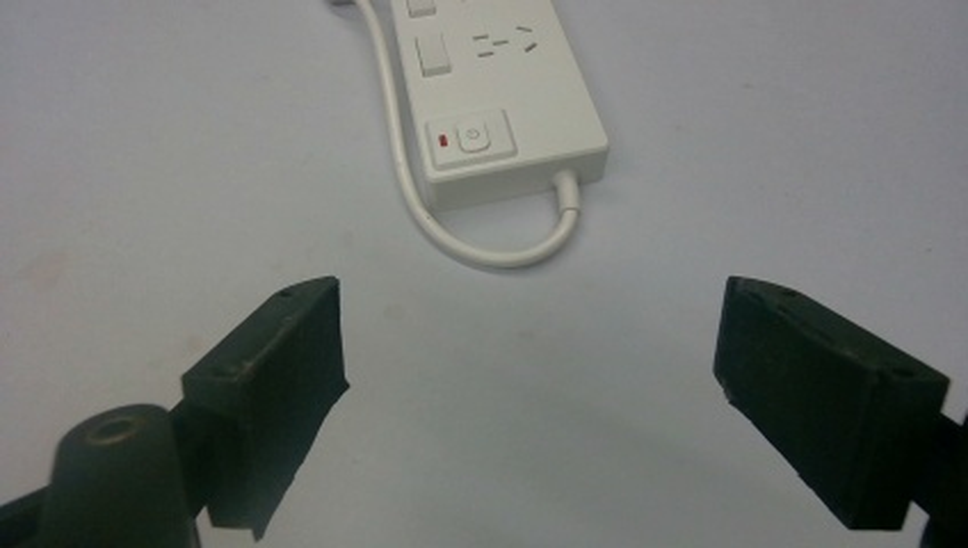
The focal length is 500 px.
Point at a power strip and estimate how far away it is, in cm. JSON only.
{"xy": [510, 129], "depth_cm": 22.8}
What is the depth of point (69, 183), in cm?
25.2
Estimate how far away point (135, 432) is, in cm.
5.9
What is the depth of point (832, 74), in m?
0.27
